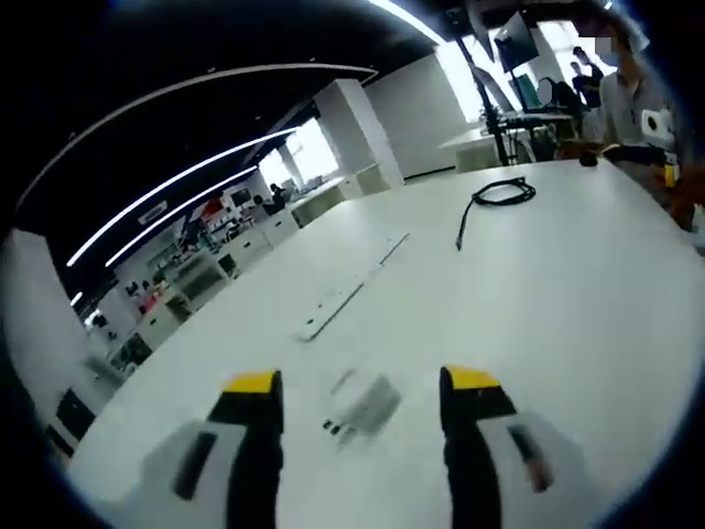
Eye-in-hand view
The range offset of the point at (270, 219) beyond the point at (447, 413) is 2.40 m.
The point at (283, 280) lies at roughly 0.54 m from the camera.
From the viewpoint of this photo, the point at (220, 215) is 5.12 m away.
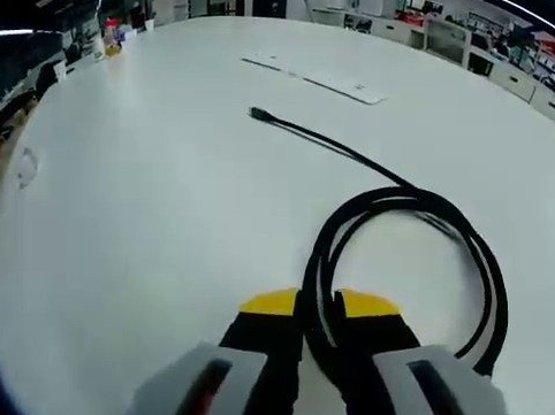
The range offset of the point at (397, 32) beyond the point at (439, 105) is 1.25 m.
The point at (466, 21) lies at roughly 3.08 m from the camera.
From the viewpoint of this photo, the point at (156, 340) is 0.12 m away.
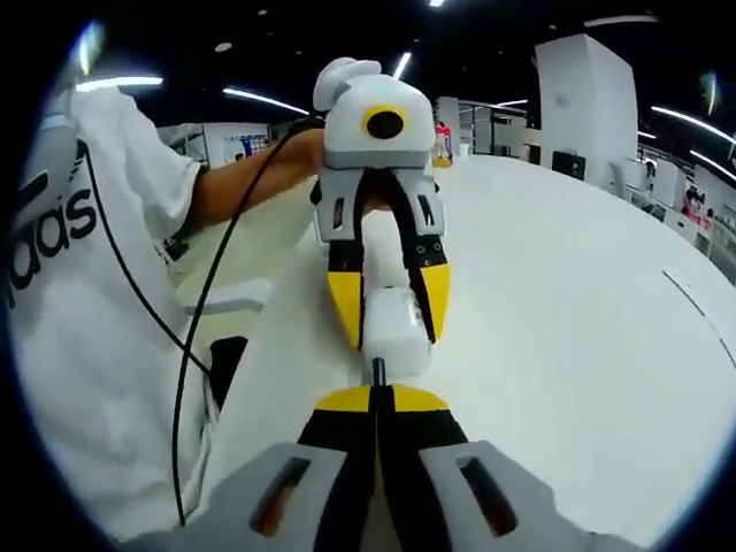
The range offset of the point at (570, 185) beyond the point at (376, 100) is 0.58 m.
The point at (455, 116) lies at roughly 5.50 m from the camera.
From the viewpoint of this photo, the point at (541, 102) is 2.10 m away.
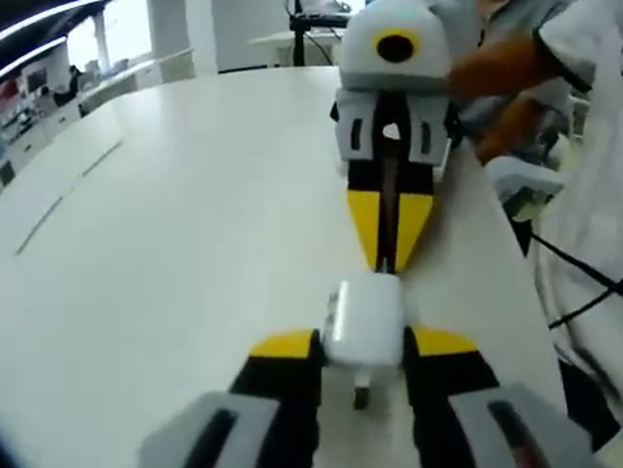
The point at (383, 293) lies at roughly 0.12 m from the camera.
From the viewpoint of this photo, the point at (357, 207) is 0.16 m away.
